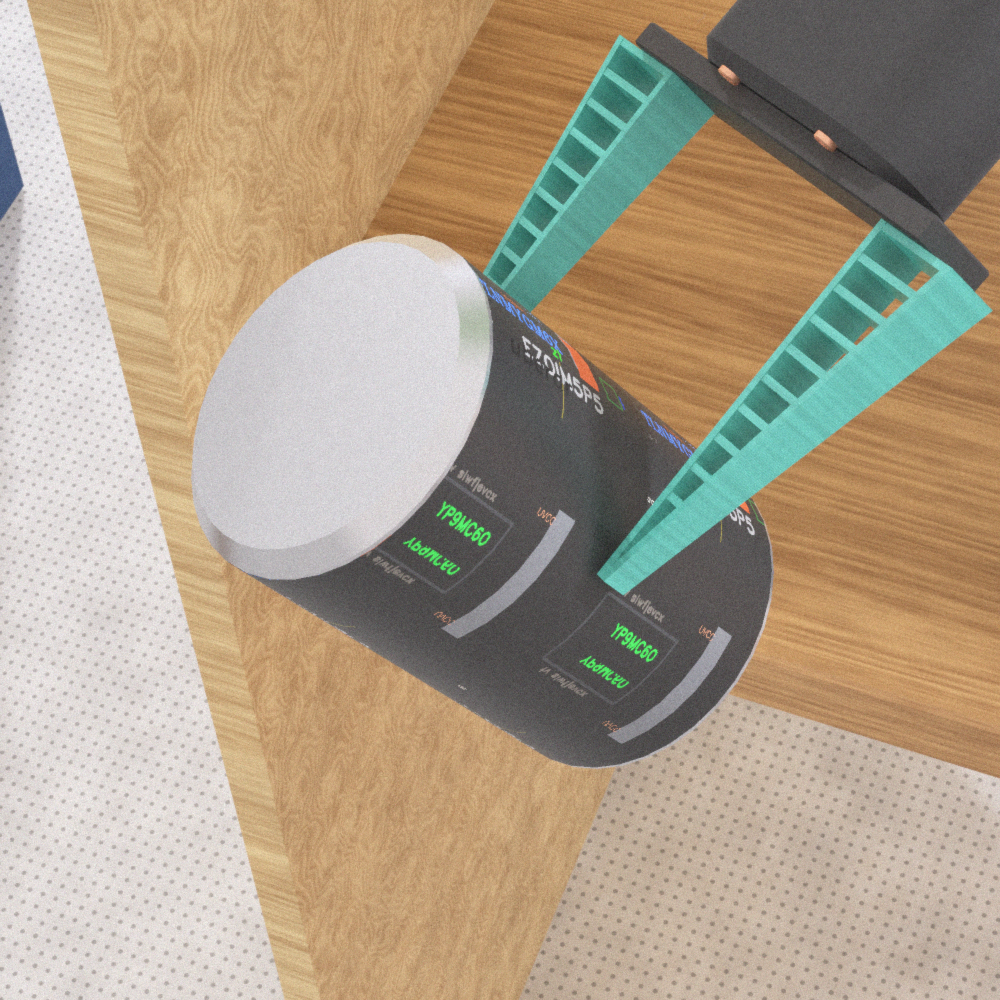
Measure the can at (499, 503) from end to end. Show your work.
True size ≈ 12.6 cm
Edges: (233, 340), (751, 657)
Size in the image = √((751 - 233)² + (657 - 340)²) = 607 px
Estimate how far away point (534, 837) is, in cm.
153.3
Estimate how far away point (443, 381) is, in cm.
45.8
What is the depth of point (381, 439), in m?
0.461
